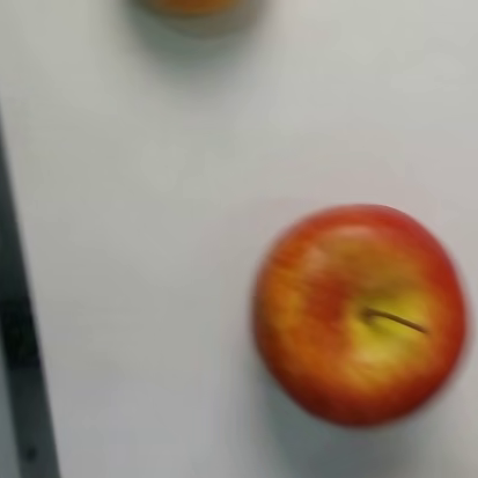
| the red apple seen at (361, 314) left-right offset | right: 34 mm |
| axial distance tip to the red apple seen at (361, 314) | 108 mm |
